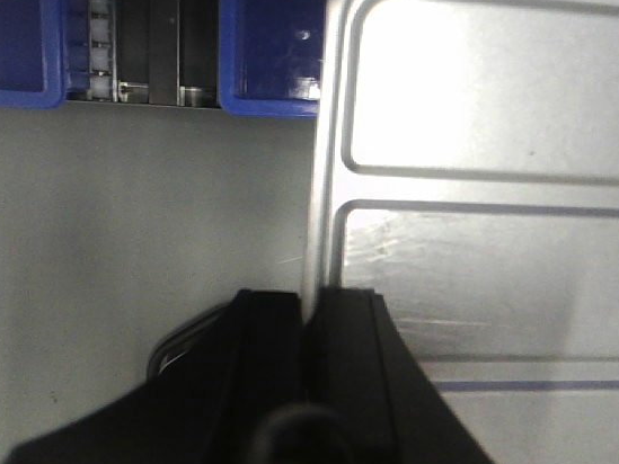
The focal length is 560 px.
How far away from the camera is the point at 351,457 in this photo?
7.1 cm

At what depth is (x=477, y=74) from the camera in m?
0.129

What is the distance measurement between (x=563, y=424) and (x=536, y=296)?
0.039m

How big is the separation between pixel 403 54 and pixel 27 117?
0.908 metres

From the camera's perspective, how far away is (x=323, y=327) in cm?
10.5

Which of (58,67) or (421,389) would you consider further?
(58,67)

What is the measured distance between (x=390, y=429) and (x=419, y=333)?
69 millimetres

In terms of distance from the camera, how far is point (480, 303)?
14.3 cm

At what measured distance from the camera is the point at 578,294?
147 millimetres

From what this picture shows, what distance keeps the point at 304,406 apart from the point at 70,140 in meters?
0.910

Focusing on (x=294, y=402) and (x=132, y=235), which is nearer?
(x=294, y=402)

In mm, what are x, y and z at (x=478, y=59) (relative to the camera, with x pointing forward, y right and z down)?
(129, 39, -40)

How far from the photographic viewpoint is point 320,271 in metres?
0.127

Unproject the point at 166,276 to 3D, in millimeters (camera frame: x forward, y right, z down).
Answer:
(925, -239, 74)

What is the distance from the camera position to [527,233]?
14.1 centimetres

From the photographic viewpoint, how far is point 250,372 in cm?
9.0

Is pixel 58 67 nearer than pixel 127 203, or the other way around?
pixel 58 67

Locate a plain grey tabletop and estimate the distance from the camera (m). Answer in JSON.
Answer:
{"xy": [121, 226], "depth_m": 0.911}
